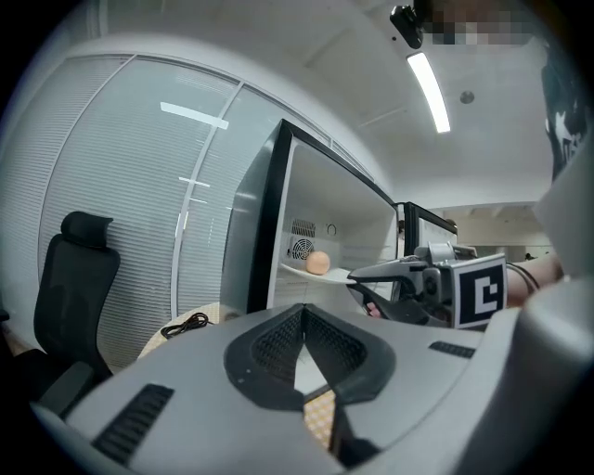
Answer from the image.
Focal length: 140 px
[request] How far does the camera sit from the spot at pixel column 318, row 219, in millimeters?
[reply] 463 millimeters from the camera.
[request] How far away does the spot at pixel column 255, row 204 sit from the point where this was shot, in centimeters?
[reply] Its depth is about 16.3 centimeters.
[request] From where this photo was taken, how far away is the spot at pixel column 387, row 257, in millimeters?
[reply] 374 millimeters or so.
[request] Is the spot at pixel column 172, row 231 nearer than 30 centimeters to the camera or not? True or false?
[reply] False.
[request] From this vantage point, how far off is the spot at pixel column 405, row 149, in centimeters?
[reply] Estimated at 232.5 centimeters.
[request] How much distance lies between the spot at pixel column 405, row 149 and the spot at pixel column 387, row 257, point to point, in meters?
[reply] approx 3.418 meters
